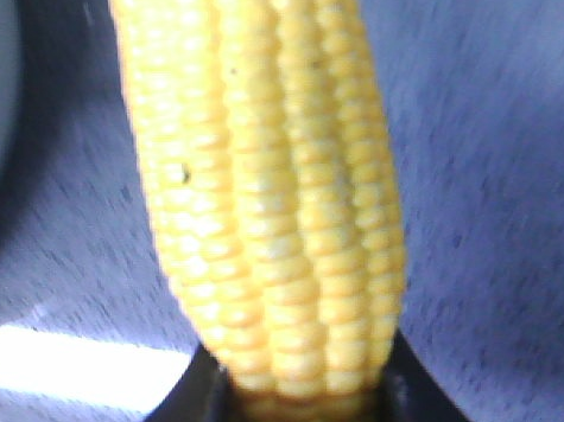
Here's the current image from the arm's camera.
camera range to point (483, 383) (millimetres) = 227
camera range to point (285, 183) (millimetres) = 88
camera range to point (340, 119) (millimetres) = 89
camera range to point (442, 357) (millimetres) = 230
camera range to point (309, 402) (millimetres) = 87
